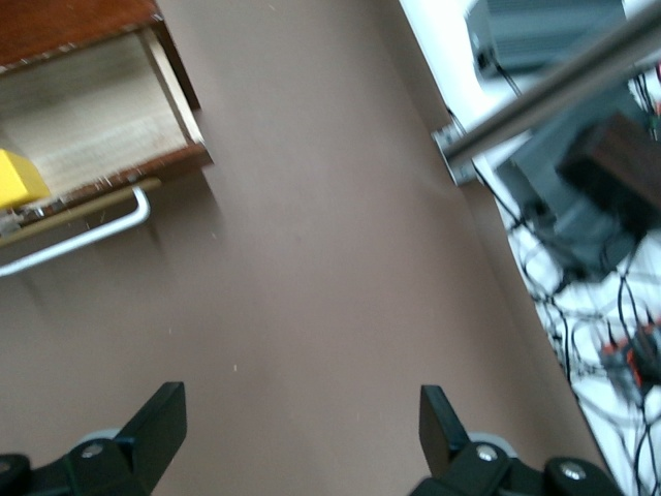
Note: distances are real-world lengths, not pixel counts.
The spot at 461,31 and the spot at 255,407 are 64.9 centimeters apart.
Taking depth into account, the spot at 536,269 and the spot at 571,192 are 12.7 centimeters apart.
The spot at 461,31 sits 62.5 centimeters from the camera.
Between the spot at 298,378 and the spot at 296,228, the distance is 21.5 centimeters.
Along the camera's viewing axis, the spot at 255,407 is 56.0 centimeters out.
The range from the camera to the spot at 296,228 is 58.1 centimeters.
From the viewpoint of this photo, the spot at 184,147 is 40.0 centimeters away.
